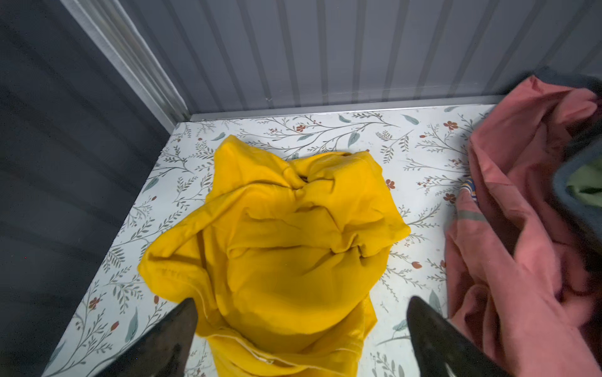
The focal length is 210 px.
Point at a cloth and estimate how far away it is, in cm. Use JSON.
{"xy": [293, 245], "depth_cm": 21.0}
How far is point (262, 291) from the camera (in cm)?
20.2
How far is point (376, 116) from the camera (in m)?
0.36
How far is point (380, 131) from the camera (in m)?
0.34
